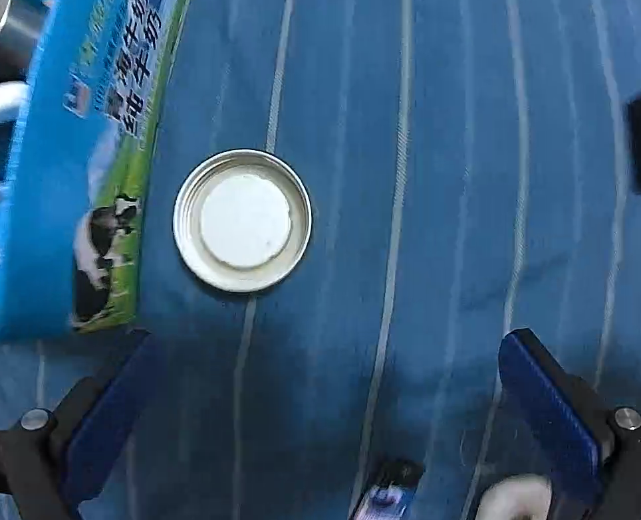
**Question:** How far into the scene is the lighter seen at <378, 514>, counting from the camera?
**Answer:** 20.0 cm

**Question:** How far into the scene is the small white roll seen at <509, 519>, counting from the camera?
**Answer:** 19.5 cm

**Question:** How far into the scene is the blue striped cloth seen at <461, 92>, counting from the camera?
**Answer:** 19.8 cm

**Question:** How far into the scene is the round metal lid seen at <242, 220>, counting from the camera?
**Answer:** 19.8 cm

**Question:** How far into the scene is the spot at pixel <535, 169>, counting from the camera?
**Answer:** 19.6 cm

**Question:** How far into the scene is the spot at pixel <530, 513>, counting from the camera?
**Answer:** 19.4 cm

